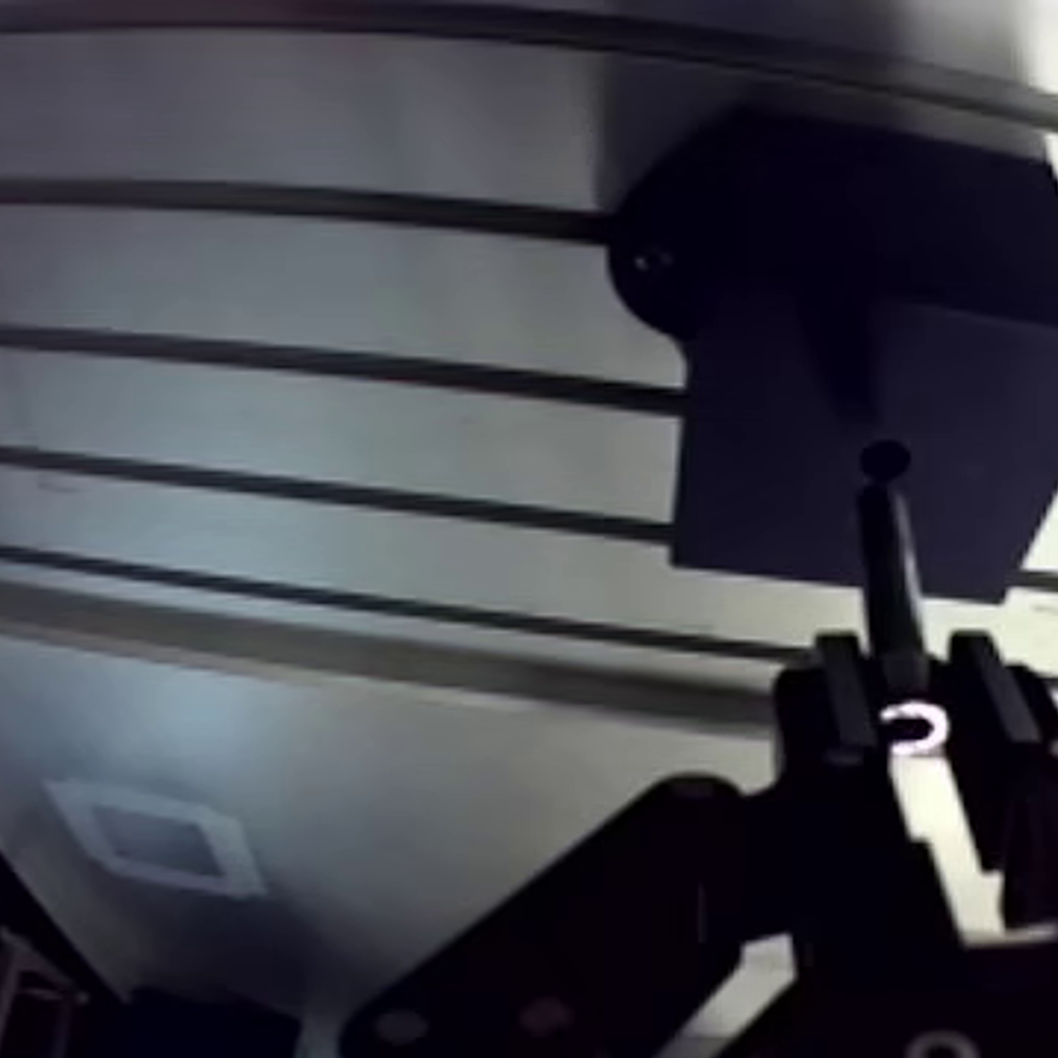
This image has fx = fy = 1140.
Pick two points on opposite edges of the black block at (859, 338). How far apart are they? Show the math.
Physical size ≈ 9.8 cm
Endpoints: (830, 585), (884, 131)
Size in the image = sqrt((884 - 830)^2 + (585 - 131)^2) = 457 px
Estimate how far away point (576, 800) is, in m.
0.425
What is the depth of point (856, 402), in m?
0.204
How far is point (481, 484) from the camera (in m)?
0.319
